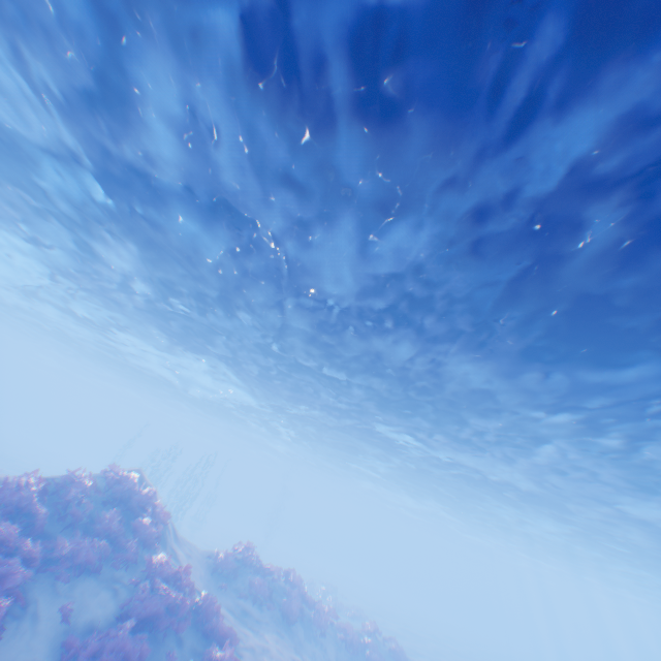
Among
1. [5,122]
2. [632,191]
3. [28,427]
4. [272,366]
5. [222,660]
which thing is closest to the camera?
[632,191]

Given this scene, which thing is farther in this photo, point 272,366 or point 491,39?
point 272,366

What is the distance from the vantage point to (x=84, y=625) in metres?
9.17

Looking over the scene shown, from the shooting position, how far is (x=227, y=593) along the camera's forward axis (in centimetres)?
1535

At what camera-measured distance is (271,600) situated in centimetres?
1636

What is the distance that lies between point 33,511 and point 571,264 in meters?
16.7

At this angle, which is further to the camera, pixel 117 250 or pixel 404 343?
pixel 117 250

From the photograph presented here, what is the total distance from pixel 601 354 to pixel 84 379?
8527cm

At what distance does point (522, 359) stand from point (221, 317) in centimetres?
1420

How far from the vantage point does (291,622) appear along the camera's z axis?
16406mm

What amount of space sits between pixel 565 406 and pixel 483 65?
12568 mm

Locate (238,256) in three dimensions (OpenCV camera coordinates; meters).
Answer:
(-3.53, -2.82, 12.61)

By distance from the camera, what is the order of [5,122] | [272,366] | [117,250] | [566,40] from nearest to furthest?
[566,40] → [5,122] → [117,250] → [272,366]

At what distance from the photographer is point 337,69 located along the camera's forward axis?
6.32 metres

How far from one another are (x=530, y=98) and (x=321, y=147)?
4194 millimetres

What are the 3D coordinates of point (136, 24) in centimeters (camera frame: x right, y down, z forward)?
(-407, -643, 694)

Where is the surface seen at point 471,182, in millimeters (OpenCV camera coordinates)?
(3061, -3218, 7176)

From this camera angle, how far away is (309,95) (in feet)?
22.6

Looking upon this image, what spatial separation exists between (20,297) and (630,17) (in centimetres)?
4176

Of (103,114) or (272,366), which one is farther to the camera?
(272,366)

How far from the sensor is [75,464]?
49562 mm

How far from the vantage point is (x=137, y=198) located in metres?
11.9

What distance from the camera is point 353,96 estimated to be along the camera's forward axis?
661 centimetres
